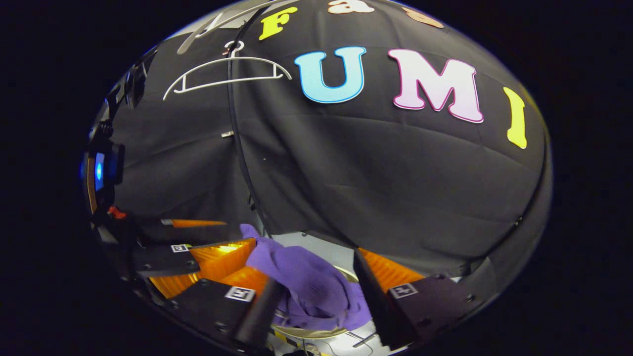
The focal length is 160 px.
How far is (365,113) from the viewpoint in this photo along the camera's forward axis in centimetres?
50.5

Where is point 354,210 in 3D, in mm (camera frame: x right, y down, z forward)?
(184, 167, 761)

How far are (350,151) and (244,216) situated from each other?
0.839m

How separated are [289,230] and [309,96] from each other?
0.997 metres

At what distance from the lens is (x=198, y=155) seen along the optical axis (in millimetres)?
721

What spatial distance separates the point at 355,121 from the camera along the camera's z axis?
540 millimetres

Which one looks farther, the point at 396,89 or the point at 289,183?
the point at 289,183

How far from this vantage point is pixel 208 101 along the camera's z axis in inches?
23.36

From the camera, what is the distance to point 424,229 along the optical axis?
602mm

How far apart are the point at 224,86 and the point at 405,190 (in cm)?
104.2

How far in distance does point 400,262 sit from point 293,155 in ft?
3.091

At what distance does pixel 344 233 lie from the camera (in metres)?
0.888

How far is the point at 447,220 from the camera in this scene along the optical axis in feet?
1.683

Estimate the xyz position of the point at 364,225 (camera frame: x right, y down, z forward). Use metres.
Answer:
(0.248, 0.267, 0.780)

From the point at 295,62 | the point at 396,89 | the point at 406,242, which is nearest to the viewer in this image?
the point at 396,89

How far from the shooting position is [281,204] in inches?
38.28

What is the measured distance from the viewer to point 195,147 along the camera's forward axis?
694mm

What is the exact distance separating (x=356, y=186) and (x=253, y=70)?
844 mm

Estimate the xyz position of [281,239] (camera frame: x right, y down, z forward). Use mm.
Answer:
(-289, 517, 1137)

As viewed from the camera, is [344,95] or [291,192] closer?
[344,95]

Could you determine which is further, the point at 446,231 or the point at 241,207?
the point at 241,207

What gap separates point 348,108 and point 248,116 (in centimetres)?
51.2

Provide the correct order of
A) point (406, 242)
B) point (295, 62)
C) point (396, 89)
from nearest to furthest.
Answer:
1. point (396, 89)
2. point (295, 62)
3. point (406, 242)
